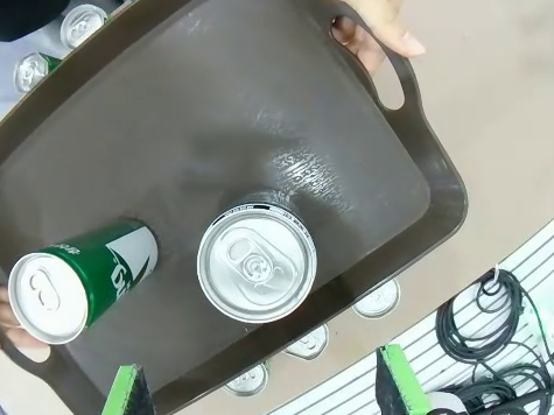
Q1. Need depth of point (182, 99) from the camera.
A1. 0.339 meters

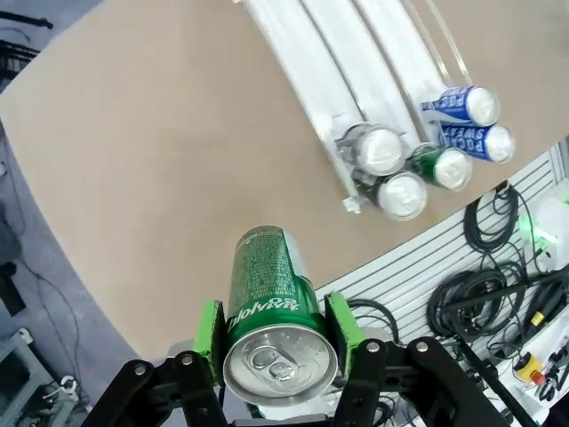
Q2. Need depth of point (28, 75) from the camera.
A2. 0.401 meters

